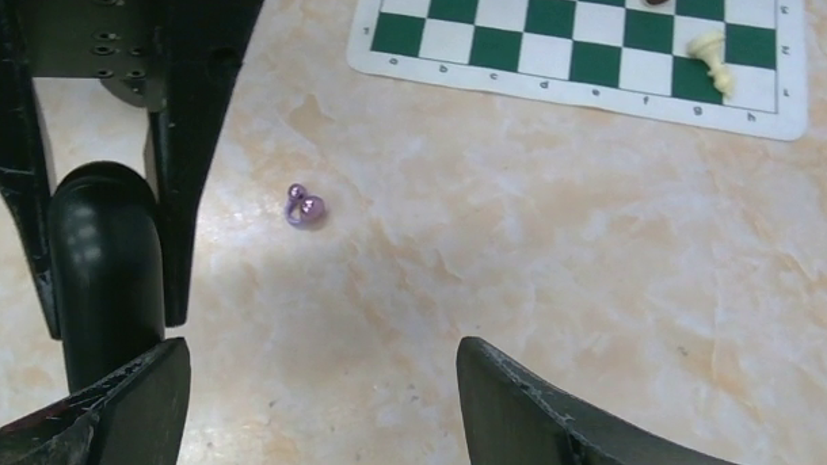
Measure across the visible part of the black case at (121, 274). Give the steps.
True size ≈ 2.4 cm
Edge pixels: (54, 279), (162, 272)
Size in pixels = √((162 - 54)² + (279 - 272)²) = 108 px
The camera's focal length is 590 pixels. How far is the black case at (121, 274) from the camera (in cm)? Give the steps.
Distance = focal length · true size / size in pixels = 590 · 2.4 / 108 = 13.1 cm
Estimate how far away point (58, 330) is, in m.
0.152
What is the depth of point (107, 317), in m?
0.138
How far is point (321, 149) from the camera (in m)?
0.421
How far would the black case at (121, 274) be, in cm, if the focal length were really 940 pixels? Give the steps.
Distance = focal length · true size / size in pixels = 940 · 2.4 / 108 = 20.9 cm
